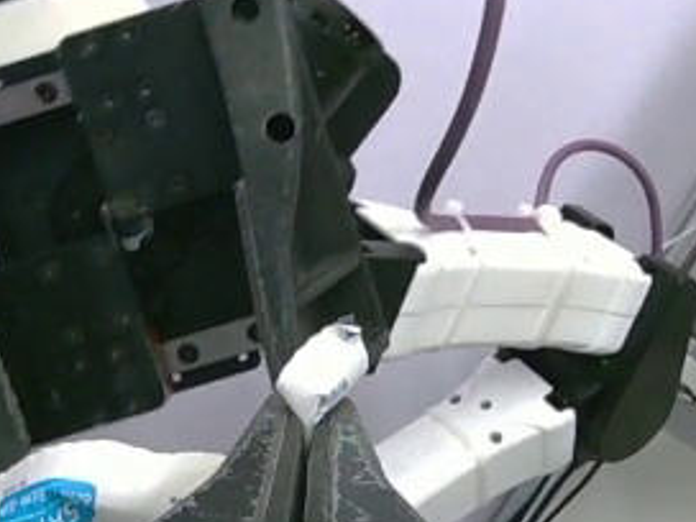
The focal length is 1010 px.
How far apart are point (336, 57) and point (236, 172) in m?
0.091

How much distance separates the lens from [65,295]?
10.45 inches

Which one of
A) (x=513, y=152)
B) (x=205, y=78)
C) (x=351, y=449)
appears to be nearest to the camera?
(x=351, y=449)

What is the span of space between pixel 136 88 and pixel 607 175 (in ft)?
2.102

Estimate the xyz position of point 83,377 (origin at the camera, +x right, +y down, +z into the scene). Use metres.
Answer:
(-0.071, 0.031, 0.267)

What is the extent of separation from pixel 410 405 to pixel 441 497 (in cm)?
32.9

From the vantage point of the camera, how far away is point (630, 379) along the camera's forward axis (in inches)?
21.12

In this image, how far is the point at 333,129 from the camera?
36.4 centimetres

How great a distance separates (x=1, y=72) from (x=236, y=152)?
69 millimetres

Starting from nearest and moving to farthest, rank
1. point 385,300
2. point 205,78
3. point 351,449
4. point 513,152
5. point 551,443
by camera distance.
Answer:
point 351,449, point 205,78, point 385,300, point 551,443, point 513,152

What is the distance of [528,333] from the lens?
1.613ft

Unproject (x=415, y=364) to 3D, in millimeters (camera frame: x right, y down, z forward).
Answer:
(57, 87, 833)

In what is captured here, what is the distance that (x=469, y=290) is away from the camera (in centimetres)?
44.8

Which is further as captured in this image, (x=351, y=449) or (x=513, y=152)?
(x=513, y=152)

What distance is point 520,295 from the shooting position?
0.475m

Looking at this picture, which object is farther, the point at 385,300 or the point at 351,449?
the point at 385,300

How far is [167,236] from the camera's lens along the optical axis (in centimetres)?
27.0

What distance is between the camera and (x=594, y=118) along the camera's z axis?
0.829 m

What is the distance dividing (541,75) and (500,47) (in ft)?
0.136

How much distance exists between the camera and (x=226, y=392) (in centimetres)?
79.6

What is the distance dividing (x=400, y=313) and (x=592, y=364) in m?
0.175

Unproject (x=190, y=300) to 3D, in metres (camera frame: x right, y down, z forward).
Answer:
(-0.043, 0.011, 0.273)

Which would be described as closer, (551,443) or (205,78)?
(205,78)
